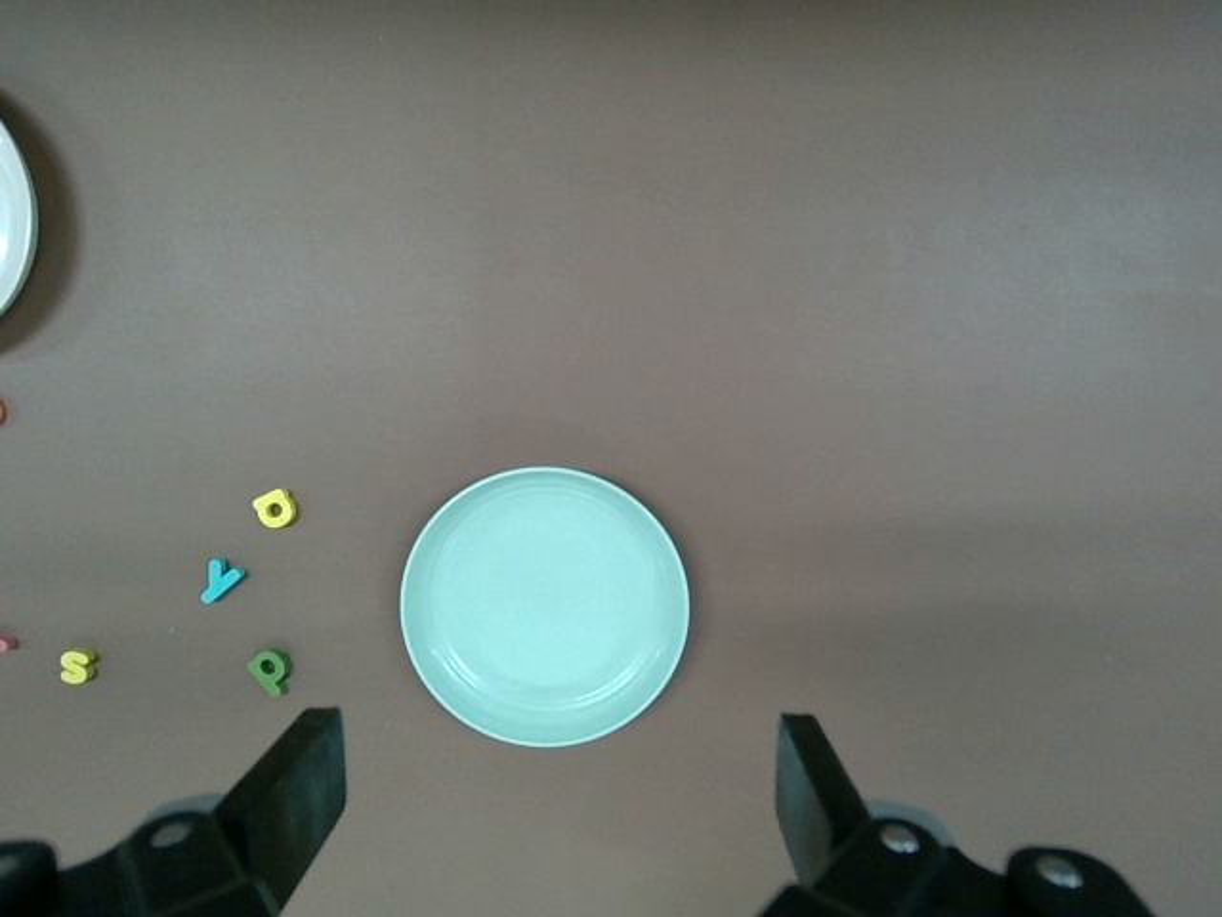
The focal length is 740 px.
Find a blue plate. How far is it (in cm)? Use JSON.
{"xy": [545, 583], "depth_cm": 52.6}
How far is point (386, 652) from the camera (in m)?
0.538
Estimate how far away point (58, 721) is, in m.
0.546
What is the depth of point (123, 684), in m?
0.543
